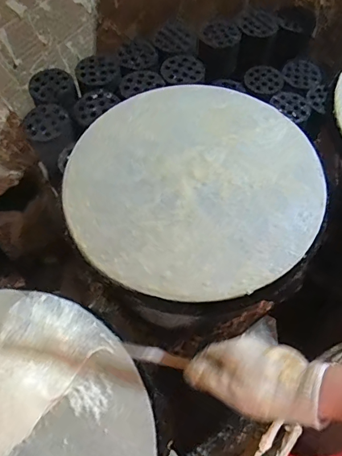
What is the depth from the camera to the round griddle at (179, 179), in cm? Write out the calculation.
Opposite edges: (61, 192), (327, 194)
Real span across the view ≈ 39.9 cm
Apparent span = √((327 - 61)² + (194 - 192)²) = 266 px
Focal length ≈ 420 px
Distance = focal length × real span / apparent span = 420 × 39.9 / 266 = 63.0 cm
